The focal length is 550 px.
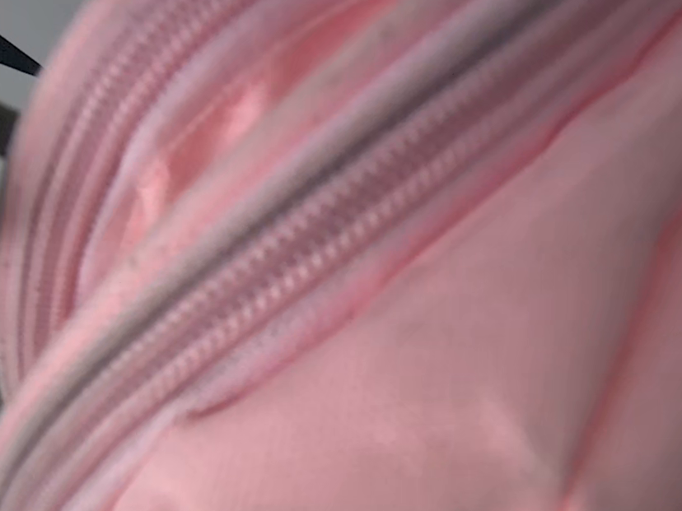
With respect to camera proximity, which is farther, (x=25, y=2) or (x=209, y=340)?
(x=25, y=2)

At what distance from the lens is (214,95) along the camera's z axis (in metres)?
0.07

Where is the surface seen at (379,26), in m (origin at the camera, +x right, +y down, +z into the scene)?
(0.004, -0.024, 0.068)

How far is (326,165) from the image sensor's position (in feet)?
0.21

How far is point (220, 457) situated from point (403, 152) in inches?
1.58

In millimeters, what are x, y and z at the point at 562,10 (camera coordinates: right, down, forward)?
(25, -26, 70)

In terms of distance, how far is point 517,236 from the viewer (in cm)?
6.4

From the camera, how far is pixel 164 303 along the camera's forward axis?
0.06 meters

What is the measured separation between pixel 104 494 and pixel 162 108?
49mm

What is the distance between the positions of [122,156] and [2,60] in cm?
77.5

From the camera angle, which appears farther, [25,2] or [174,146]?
[25,2]

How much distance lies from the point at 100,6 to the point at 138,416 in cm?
4.8

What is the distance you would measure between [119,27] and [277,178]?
0.093 feet

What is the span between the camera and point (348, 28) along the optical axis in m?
0.07

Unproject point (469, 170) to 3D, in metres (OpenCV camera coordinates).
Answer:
(0.014, -0.008, 0.066)

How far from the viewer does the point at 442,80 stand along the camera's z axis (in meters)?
0.07

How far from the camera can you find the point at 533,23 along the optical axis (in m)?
0.07

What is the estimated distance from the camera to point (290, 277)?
63 mm

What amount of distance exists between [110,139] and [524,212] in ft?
0.17

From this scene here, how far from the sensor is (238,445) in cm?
6.5
